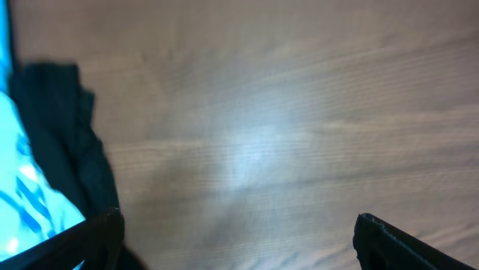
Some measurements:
how far forward along the gripper's pointing direction is the black garment located at (52, 100) relative to the finger tips
In mm, please. Tell me briefly. -> Something like 205 mm.
How far across, left or right, is the black garment located at (52, 100) from the jaws in mm? Tell me briefly. -> It comes to 223 mm left.
